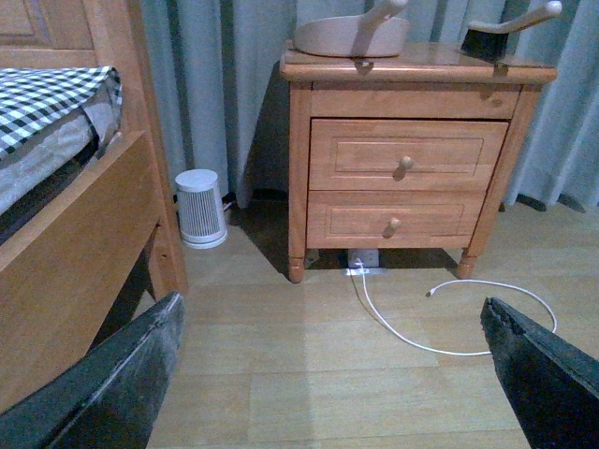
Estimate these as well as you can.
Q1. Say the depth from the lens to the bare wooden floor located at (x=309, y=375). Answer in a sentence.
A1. The depth of the bare wooden floor located at (x=309, y=375) is 69.9 cm.

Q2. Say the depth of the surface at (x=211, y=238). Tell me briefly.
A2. The depth of the surface at (x=211, y=238) is 97.4 cm.

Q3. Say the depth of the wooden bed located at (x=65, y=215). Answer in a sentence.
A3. The depth of the wooden bed located at (x=65, y=215) is 39.5 cm.

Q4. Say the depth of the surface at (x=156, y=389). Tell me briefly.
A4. The depth of the surface at (x=156, y=389) is 8.6 cm.

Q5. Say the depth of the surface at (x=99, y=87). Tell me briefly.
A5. The depth of the surface at (x=99, y=87) is 51.3 cm.

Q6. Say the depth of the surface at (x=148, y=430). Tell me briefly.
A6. The depth of the surface at (x=148, y=430) is 8.4 cm.

